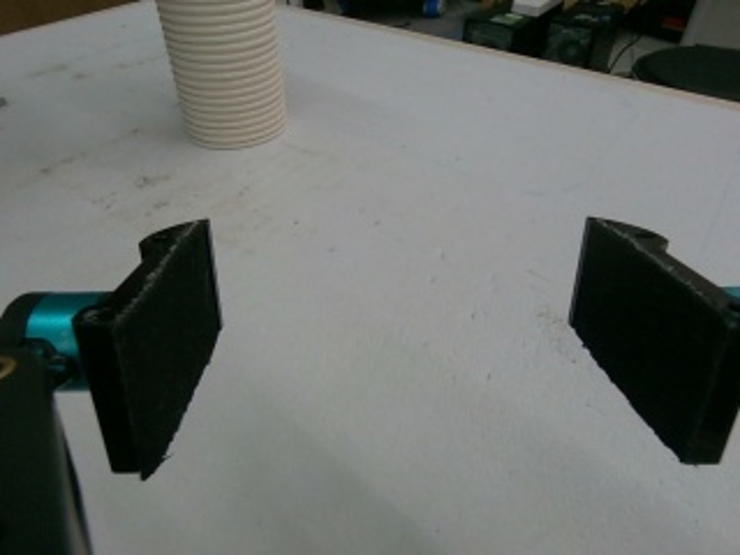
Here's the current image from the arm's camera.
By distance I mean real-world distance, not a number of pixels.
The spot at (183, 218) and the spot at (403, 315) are 0.14m apart.
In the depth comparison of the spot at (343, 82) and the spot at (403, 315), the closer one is the spot at (403, 315).
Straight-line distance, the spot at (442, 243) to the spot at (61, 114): 0.32m.
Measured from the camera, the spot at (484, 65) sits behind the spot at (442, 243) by 0.19m.
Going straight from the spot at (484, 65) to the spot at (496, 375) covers 0.34m.
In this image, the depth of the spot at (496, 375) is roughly 0.20m.
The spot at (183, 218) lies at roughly 0.28m from the camera.
